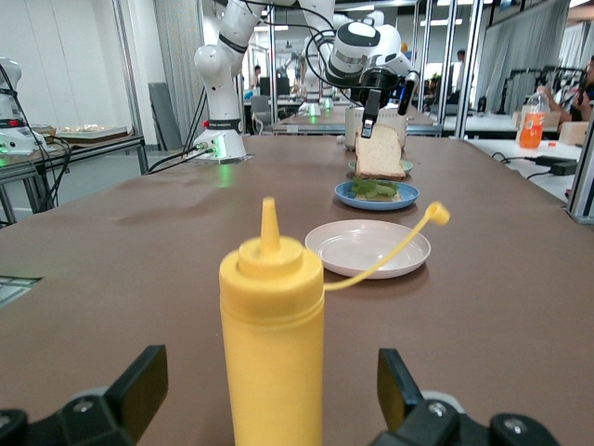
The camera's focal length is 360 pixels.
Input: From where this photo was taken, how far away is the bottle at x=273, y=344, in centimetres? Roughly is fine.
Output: 19cm
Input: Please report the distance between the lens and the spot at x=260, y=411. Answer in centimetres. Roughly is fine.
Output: 21cm
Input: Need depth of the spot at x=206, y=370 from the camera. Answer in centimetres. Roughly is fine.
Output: 35cm
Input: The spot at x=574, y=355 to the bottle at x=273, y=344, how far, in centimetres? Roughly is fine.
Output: 34cm
